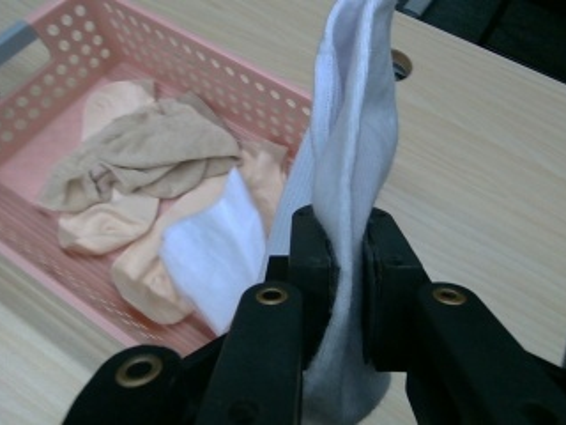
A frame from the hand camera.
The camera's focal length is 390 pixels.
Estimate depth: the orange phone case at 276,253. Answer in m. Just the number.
no orange phone case in view

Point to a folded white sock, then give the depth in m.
214,247, 0.290 metres

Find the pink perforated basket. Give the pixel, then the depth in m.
55,54, 0.352 metres

